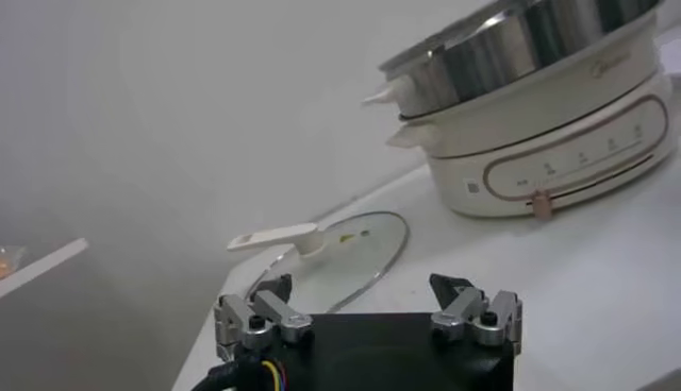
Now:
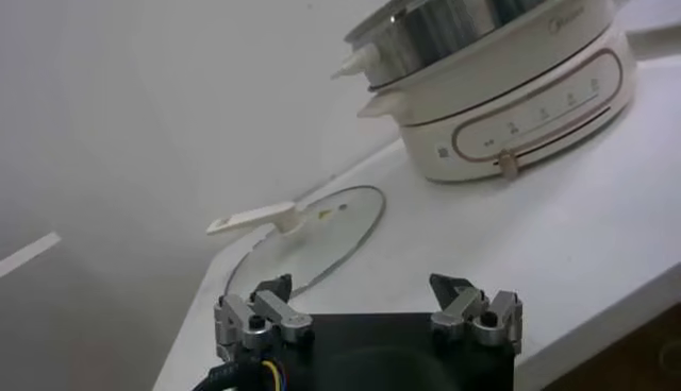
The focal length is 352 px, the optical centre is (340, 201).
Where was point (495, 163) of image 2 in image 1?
[528, 203]
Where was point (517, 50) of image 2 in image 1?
[558, 92]
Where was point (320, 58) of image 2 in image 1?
[350, 83]
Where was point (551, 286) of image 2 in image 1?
[589, 342]
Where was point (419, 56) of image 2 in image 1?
[456, 91]
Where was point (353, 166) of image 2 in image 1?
[376, 190]
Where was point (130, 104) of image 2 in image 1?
[163, 117]
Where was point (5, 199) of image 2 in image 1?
[39, 201]
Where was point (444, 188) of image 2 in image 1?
[471, 222]
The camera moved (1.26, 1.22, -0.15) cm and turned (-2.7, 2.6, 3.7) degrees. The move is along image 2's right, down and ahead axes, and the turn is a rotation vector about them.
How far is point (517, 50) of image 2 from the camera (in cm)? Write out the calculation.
Match in image 1: (558, 92)
Lens distortion: small
Corrected for the turn = (558, 92) rotated by (2.7, -2.6, -3.7) degrees = (532, 63)
Shift in x = 532 - 517 = 15 px
Pixels from centre = 532 - 340 = 192 px
Depth = (focal length * move right - pixels from centre * move ahead) / shift = (352 * 1.26 - 192 * (-0.15)) / 15 = (443.52 - (-28.8)) / 15 = 472.32 / 15 = 31.5 cm
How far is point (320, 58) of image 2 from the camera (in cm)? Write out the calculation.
Match in image 1: (350, 83)
Lens distortion: small
Corrected for the turn = (350, 83) rotated by (2.7, -2.6, -3.7) degrees = (326, 64)
Shift in x = 326 - 320 = 6 px, too small to triangulate
Estimated depth ~ 73.0 cm
